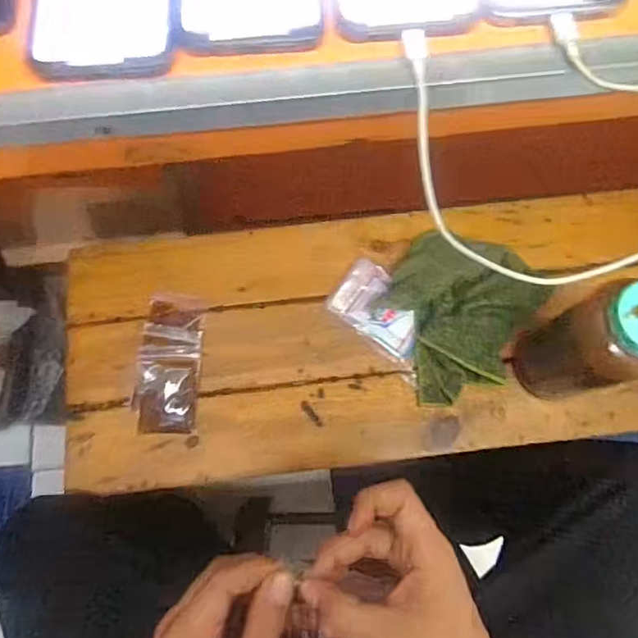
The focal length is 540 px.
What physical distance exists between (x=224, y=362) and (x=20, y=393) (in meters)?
0.383

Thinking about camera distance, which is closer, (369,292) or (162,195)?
(369,292)

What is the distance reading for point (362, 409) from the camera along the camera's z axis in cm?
62.5

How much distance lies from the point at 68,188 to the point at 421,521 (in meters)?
0.631

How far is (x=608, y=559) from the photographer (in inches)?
21.08

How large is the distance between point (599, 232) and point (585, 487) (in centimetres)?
30.6

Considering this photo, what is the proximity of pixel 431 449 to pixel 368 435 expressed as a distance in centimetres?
7.0

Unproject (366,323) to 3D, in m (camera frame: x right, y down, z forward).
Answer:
(0.055, 0.003, 0.634)

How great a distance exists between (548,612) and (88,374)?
53.3cm

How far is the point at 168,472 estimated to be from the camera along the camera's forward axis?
1.995 ft

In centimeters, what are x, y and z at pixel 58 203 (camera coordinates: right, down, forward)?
(-35.6, -15.9, 72.4)

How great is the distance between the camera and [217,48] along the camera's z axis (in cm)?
28.4

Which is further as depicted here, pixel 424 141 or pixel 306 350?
pixel 306 350

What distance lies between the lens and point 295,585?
351mm

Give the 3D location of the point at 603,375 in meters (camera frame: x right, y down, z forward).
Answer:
(0.243, 0.046, 0.474)

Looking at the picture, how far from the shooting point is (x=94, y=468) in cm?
60.0

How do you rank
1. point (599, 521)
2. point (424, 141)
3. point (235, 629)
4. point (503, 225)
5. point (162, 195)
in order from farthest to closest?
point (162, 195)
point (503, 225)
point (599, 521)
point (235, 629)
point (424, 141)

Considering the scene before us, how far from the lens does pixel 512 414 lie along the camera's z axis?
0.620 meters

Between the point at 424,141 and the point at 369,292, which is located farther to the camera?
the point at 369,292

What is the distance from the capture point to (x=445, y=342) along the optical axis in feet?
1.965

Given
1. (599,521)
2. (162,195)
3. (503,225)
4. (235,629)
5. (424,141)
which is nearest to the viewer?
(424,141)

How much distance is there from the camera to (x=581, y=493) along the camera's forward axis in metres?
0.561

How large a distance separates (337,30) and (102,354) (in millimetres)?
466
